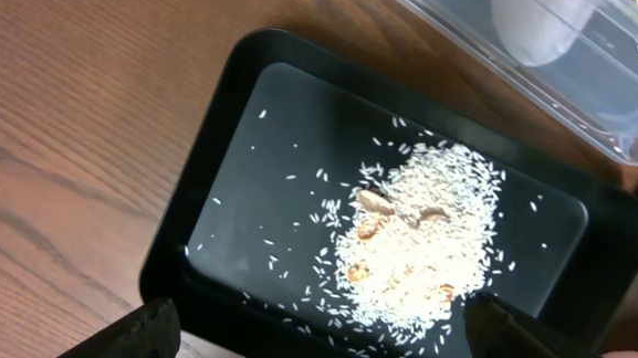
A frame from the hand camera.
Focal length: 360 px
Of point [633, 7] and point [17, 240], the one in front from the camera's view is point [633, 7].
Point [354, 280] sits 24.9 centimetres from the camera.
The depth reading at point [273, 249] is 25.1 centimetres.
